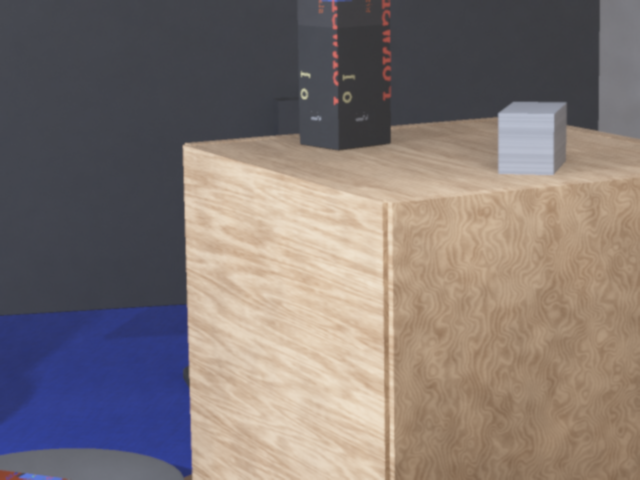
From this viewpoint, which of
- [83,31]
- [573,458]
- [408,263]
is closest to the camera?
[408,263]

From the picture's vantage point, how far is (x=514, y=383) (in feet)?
3.847

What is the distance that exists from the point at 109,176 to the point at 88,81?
0.089 metres

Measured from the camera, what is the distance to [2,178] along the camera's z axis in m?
1.785

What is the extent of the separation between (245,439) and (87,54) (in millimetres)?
574

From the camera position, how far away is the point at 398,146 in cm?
134.3

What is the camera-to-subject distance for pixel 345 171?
1.235 m

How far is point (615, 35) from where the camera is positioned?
166.19 inches

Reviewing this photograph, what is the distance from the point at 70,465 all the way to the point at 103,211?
11.67 inches

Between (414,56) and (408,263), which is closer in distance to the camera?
(408,263)

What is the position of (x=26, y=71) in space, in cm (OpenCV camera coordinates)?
(-26.4, -15.2, 177.2)

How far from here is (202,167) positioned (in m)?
1.339

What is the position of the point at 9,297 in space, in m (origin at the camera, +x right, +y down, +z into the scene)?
(-0.285, 0.053, 1.805)

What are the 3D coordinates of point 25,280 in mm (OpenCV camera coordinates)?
(-270, 37, 1806)

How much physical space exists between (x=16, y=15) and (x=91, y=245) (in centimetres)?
22.1

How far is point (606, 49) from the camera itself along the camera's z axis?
4.239 meters

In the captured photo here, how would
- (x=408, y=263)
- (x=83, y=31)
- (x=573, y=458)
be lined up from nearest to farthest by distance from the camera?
(x=408, y=263)
(x=573, y=458)
(x=83, y=31)

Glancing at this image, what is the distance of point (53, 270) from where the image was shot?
181.0 cm

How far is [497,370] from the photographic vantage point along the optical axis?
116.5 cm

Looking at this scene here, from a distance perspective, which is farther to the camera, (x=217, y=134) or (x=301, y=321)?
(x=217, y=134)

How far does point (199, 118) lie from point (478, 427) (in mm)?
715

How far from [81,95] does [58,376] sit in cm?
31.0
